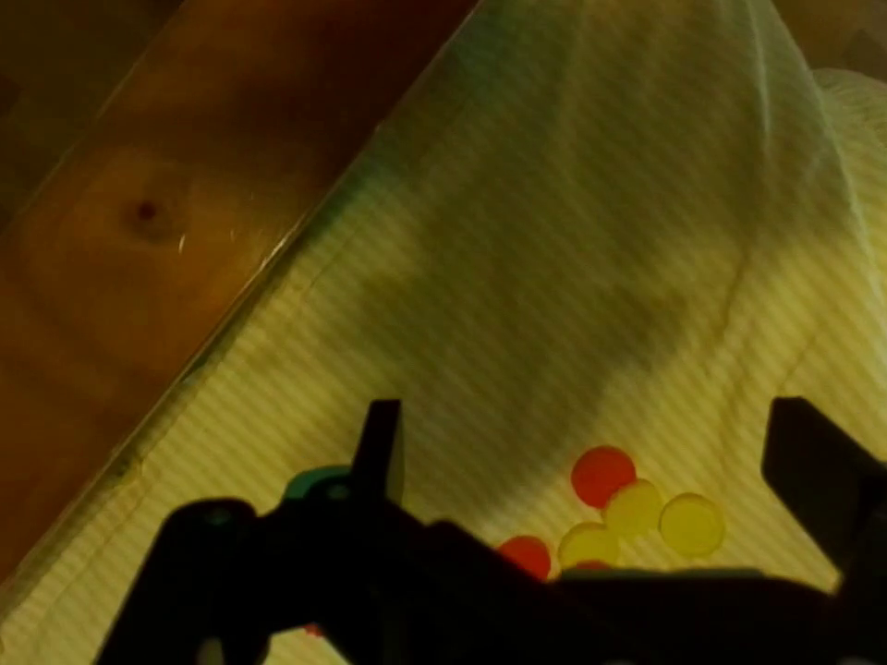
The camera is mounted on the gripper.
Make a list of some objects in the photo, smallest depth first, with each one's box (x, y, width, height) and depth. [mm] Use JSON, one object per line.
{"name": "red round chip", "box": [571, 446, 66, 64], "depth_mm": 331}
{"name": "yellow round chip", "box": [601, 479, 61, 59], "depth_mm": 339}
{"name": "yellow round chip", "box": [557, 523, 62, 45], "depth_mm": 340}
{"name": "yellow round chip", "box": [659, 493, 66, 64], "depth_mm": 342}

